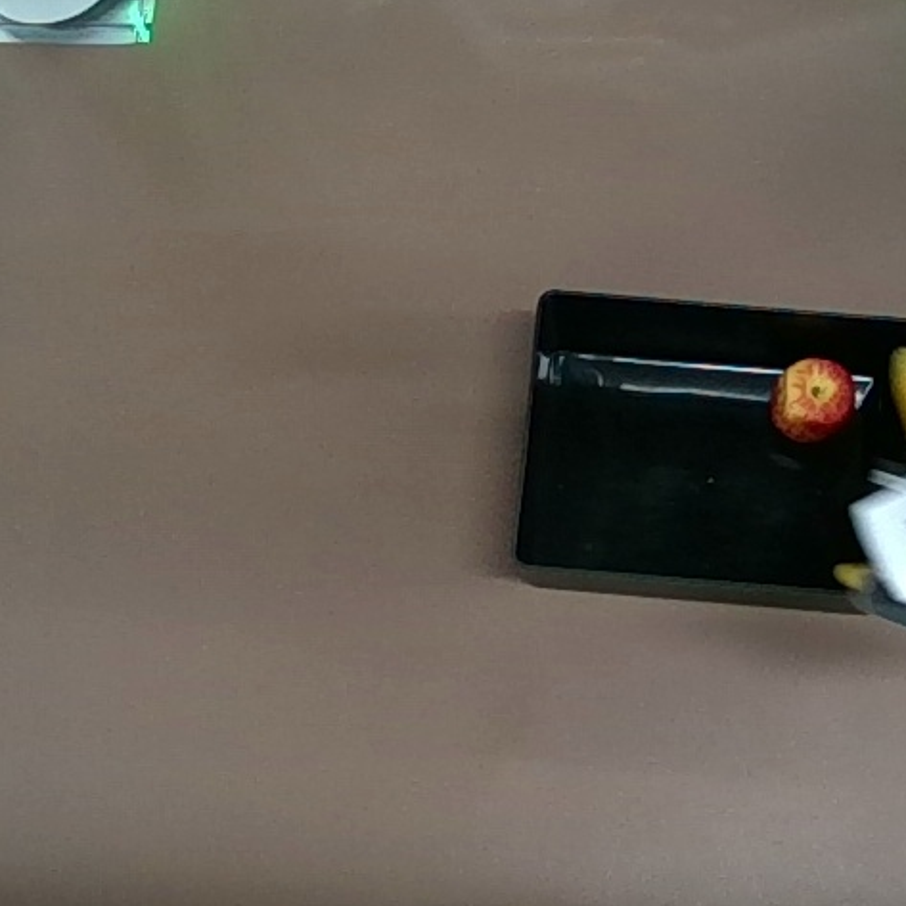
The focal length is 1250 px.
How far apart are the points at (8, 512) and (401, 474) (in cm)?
34.6
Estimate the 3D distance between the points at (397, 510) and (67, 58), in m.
0.59
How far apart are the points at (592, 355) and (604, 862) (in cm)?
44.5
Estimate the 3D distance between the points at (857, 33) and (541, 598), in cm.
66.1
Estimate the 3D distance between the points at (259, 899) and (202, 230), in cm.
61.0
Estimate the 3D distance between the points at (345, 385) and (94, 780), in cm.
39.8
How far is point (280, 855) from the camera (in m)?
1.01
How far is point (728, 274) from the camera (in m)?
1.18
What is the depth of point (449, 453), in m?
1.12
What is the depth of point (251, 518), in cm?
109.9
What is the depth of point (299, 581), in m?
1.08
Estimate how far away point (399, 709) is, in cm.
104.4
